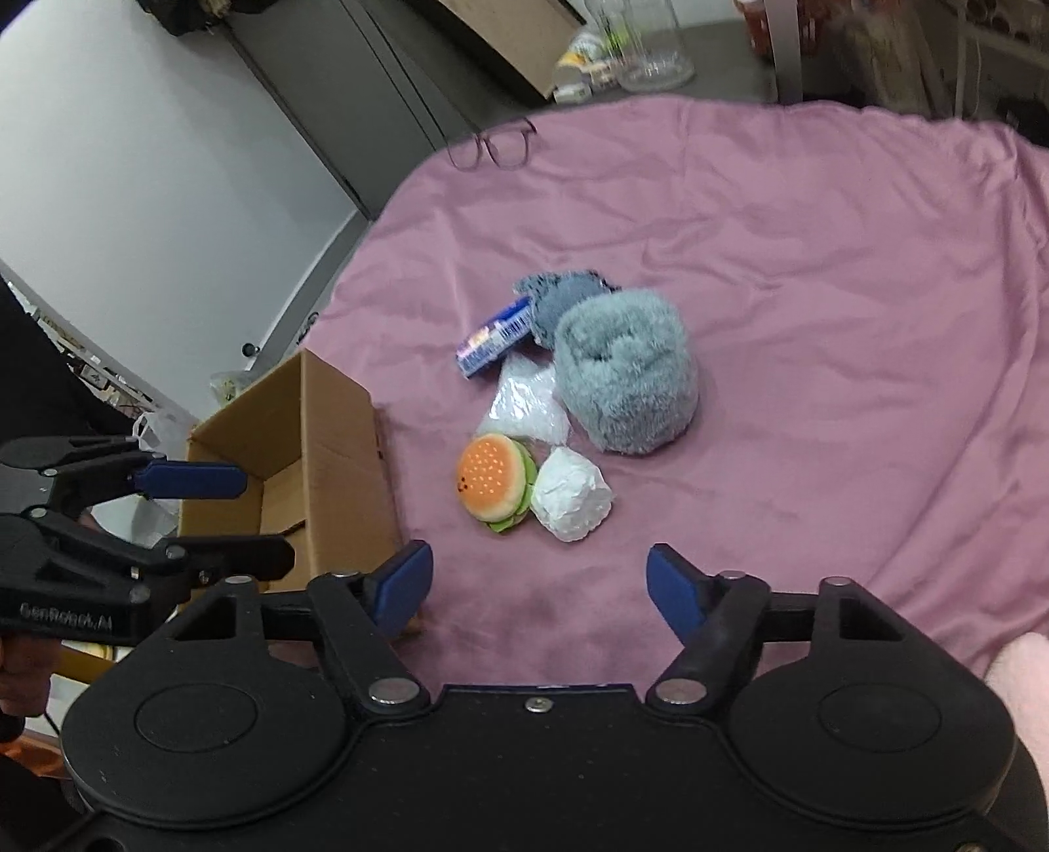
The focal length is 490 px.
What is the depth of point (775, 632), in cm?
8.1
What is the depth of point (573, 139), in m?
0.479
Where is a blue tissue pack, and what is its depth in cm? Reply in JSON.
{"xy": [511, 324], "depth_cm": 33.7}
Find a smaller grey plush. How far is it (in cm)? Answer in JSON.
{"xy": [551, 291], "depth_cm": 32.9}
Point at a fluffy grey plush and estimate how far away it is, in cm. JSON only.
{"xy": [628, 377], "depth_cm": 24.7}
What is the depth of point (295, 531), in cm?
37.1
